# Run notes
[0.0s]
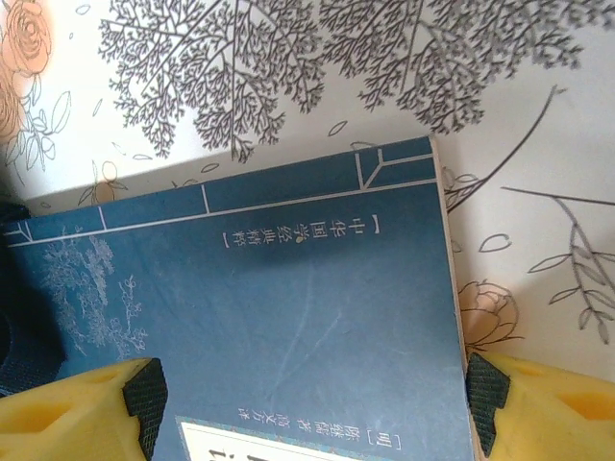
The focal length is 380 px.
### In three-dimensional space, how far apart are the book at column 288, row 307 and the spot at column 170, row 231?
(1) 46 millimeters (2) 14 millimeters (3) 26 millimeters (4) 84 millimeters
1

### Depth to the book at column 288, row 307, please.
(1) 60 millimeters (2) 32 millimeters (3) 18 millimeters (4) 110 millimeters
4

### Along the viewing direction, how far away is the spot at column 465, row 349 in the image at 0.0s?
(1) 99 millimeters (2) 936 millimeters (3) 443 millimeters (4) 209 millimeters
1

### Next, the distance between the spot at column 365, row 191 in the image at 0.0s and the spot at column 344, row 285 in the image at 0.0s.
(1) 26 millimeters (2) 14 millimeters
1

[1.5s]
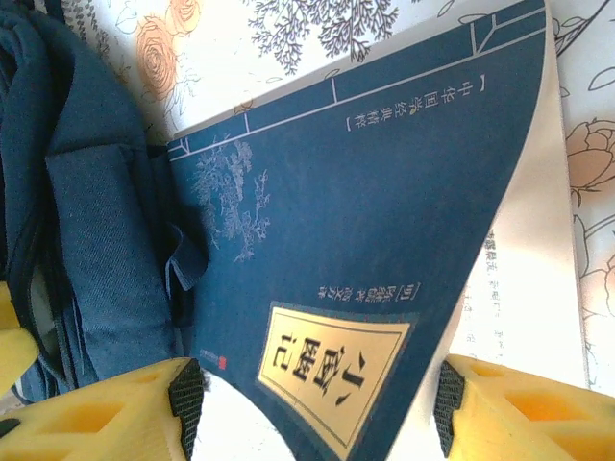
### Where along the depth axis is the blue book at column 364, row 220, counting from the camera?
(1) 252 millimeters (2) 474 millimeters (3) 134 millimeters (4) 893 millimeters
3

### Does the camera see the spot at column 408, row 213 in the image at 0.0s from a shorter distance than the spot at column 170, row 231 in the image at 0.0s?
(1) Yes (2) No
1

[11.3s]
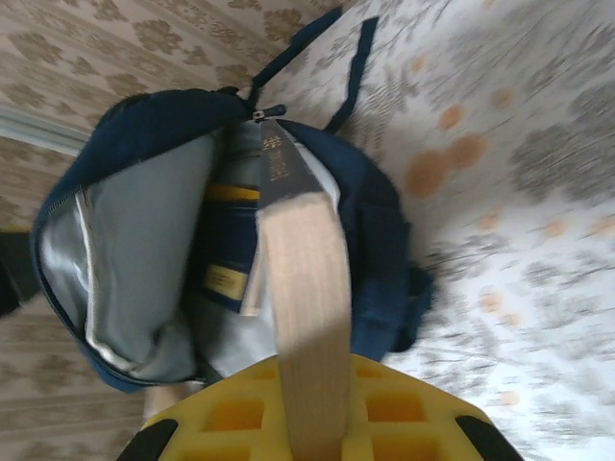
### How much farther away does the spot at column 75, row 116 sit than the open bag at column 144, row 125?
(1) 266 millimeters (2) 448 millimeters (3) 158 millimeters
2

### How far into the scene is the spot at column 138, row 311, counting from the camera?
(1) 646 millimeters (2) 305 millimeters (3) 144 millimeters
2

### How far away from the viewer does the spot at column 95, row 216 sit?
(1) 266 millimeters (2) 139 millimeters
1

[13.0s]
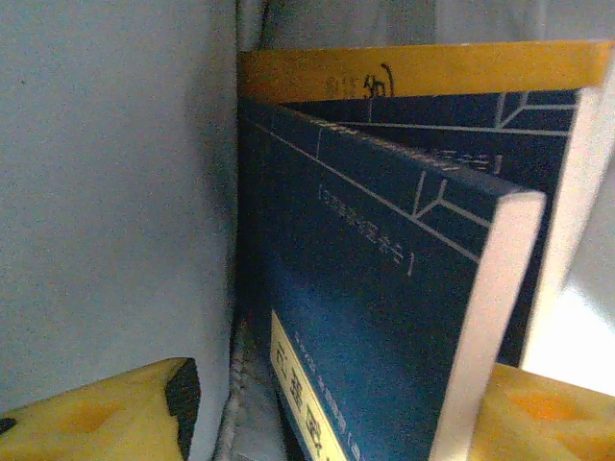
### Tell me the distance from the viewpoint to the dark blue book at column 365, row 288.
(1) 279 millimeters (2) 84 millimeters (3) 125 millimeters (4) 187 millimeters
2

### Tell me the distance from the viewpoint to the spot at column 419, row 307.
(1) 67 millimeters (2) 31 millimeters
1

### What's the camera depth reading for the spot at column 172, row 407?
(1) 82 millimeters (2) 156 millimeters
1

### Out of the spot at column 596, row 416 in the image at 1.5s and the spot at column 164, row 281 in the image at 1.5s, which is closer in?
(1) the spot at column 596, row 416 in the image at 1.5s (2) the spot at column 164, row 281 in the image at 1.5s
1

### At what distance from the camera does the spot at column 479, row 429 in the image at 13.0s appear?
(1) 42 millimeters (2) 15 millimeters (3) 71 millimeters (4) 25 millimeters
3

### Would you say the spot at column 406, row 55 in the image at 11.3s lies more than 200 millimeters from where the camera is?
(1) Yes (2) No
1

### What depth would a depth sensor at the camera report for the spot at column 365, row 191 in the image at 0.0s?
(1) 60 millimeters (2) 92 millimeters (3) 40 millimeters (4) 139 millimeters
2

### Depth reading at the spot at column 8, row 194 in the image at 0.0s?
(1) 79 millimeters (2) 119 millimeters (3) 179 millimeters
3

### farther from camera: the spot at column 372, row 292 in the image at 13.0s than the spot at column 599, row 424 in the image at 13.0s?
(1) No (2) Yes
2

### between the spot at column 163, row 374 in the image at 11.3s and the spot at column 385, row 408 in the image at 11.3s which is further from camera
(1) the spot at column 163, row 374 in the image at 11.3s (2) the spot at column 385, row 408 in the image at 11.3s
1

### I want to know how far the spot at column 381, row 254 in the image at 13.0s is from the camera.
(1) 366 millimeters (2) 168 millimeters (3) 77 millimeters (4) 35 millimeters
3

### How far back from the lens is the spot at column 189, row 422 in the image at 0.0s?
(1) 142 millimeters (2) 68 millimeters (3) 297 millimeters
1

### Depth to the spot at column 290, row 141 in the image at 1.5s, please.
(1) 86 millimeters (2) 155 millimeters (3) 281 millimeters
2

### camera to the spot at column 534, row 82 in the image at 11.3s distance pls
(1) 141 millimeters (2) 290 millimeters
2

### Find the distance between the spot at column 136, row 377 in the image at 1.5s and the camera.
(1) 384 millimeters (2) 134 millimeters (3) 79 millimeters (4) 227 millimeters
3

